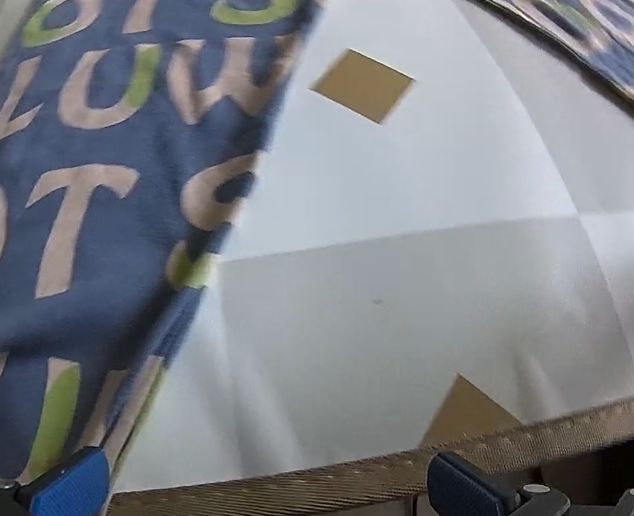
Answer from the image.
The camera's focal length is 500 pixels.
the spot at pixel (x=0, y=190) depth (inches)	8.6
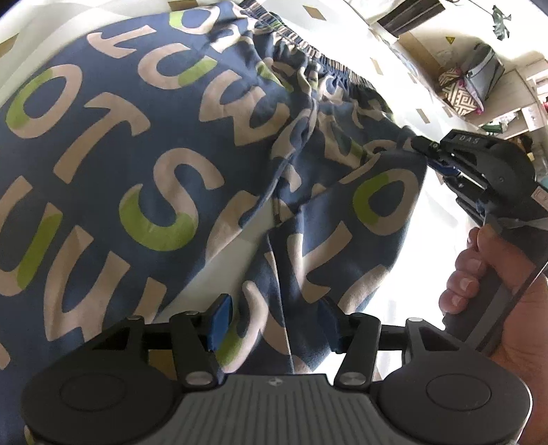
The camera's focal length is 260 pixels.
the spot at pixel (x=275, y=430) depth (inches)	1.5
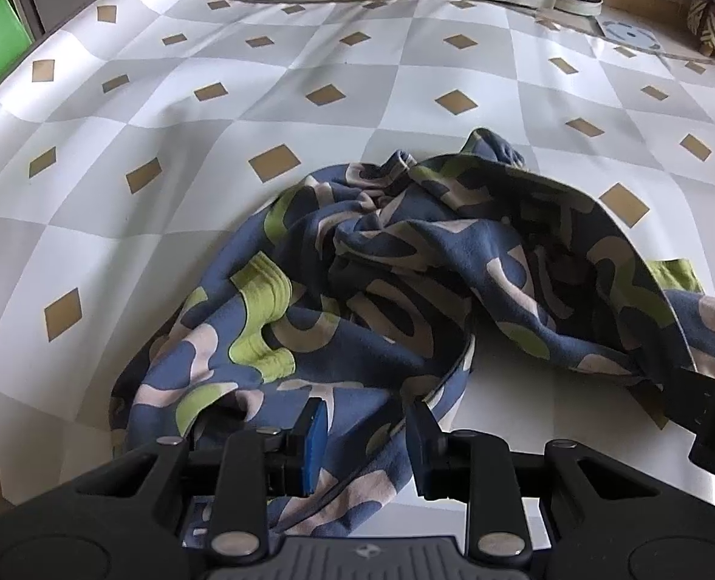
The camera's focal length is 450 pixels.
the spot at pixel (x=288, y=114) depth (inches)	20.4
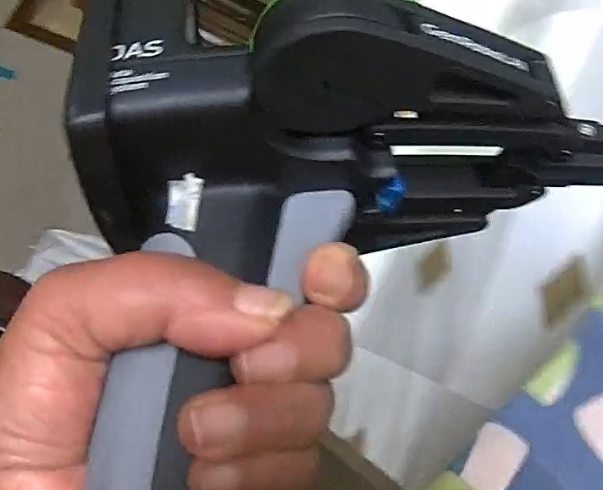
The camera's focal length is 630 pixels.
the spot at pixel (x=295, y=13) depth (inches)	5.9
